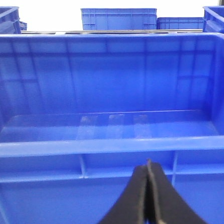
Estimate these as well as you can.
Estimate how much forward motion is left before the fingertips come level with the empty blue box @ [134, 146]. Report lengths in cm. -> 5.5
